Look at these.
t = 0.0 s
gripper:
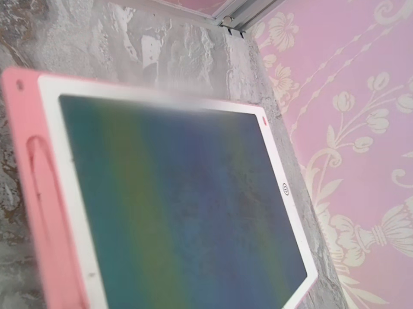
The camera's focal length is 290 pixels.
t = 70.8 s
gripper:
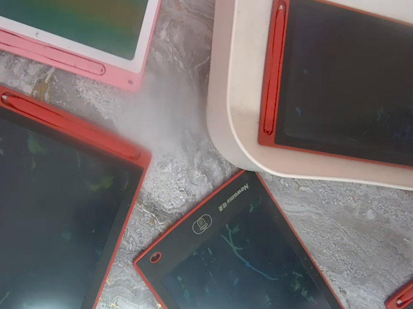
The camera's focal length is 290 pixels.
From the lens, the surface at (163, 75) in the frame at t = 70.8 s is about 27.2 cm away.
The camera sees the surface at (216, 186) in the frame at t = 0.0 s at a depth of 23.2 cm.
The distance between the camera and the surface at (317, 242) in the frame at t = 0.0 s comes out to 36.4 cm.
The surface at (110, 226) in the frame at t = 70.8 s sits 24.6 cm from the camera.
